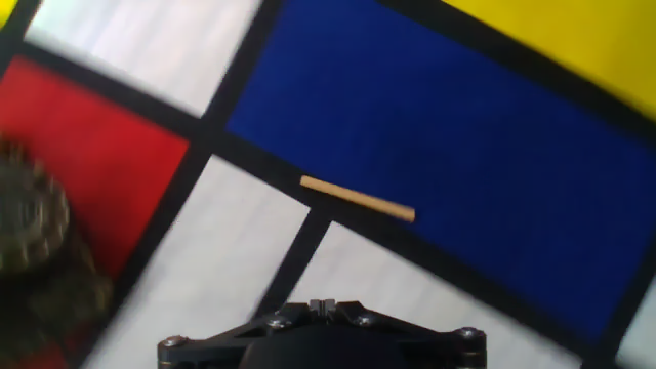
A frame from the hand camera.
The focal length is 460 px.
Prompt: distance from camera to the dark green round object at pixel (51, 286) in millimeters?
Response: 343 millimeters

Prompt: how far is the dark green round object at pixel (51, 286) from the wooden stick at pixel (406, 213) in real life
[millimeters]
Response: 280 millimeters

